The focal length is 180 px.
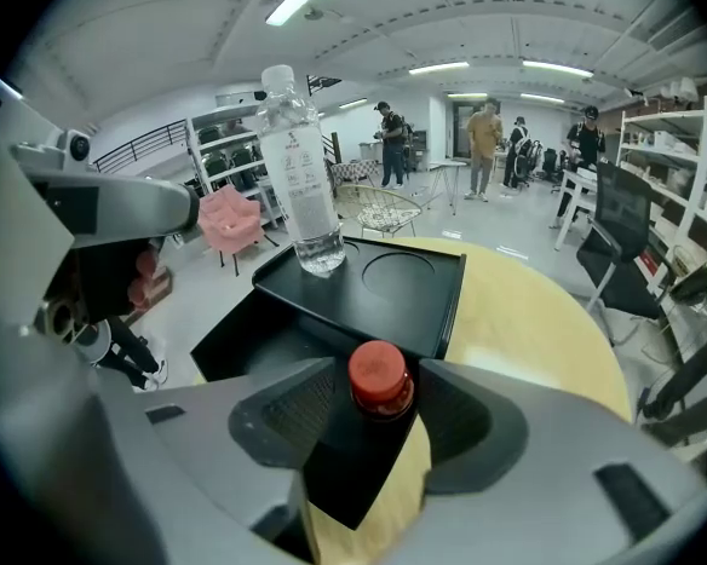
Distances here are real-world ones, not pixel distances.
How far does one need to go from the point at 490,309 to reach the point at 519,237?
2.150 meters

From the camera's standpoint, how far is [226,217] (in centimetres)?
187.4

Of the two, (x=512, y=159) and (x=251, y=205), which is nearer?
(x=251, y=205)

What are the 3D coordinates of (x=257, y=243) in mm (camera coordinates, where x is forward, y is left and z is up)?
(2375, 1346, 522)

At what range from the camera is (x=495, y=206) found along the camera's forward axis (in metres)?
2.180

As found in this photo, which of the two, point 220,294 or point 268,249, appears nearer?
point 220,294

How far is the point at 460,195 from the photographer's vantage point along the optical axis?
105.45 inches

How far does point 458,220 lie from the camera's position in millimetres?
1981

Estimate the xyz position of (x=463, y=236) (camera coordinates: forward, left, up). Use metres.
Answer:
(1.702, -1.167, 0.486)

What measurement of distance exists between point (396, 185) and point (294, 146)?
3.945 metres

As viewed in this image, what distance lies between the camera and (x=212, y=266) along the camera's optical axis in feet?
7.027

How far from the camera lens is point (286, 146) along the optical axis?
13.4 cm

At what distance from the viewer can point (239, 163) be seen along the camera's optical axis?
2.082 m

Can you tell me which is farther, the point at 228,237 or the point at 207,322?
the point at 228,237

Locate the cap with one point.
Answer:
(379, 376)

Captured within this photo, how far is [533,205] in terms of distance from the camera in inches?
82.55

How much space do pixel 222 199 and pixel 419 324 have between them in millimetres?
2633

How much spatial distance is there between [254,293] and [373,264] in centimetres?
16.5
